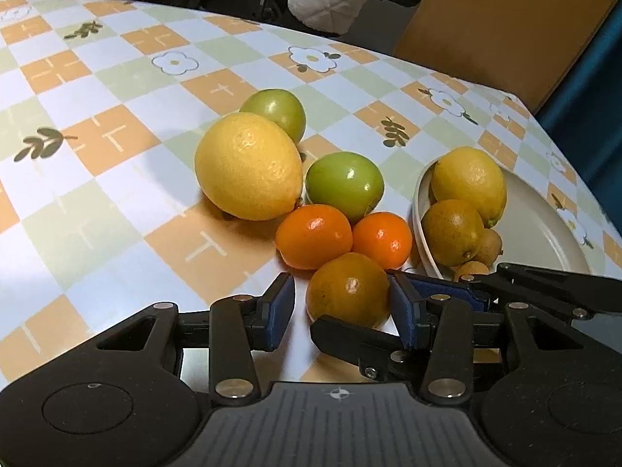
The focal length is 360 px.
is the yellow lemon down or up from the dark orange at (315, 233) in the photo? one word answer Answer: Up.
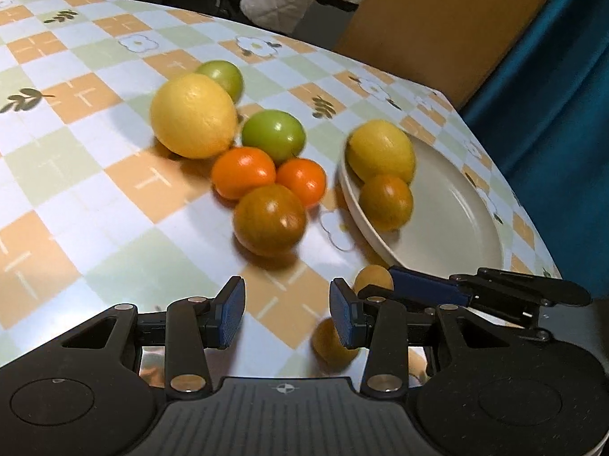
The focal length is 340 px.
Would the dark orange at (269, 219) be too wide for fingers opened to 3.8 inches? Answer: Nope.
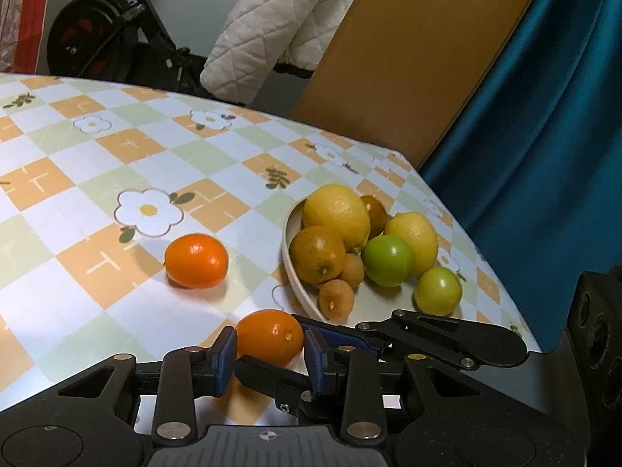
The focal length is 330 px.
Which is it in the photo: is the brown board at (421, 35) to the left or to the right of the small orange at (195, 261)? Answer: Right.
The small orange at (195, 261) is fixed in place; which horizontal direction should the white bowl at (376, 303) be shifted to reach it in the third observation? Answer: Left.
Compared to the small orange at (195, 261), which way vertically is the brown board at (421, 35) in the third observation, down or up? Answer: Up.
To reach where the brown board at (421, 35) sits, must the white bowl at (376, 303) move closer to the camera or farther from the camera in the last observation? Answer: Farther.
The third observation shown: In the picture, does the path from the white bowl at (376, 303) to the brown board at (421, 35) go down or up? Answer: Up.
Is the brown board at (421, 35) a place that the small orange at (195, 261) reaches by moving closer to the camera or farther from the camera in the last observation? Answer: Farther.
